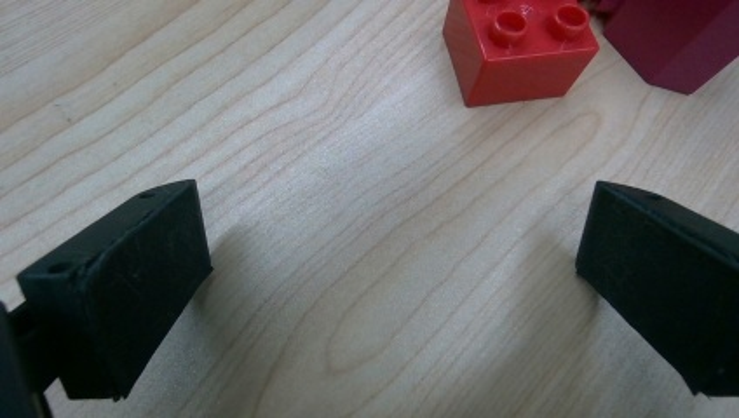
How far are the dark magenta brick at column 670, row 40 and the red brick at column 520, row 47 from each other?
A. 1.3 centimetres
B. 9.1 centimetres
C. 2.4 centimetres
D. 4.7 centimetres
D.

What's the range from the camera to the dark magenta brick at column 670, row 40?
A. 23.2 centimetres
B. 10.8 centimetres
B.

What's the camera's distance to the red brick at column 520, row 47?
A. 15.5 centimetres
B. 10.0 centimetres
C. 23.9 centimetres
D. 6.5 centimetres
B.

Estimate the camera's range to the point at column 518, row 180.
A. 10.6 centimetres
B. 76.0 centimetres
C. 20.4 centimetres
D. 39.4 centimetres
A.

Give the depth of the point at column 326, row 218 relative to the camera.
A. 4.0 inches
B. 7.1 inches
A.

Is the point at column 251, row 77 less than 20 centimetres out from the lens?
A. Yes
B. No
A.

